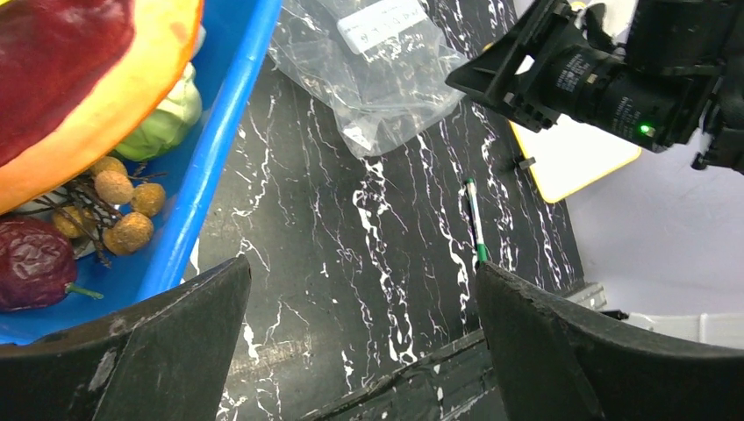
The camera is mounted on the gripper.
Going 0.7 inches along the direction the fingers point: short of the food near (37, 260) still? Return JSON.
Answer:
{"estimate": true}
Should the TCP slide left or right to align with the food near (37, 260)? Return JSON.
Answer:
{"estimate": "left"}
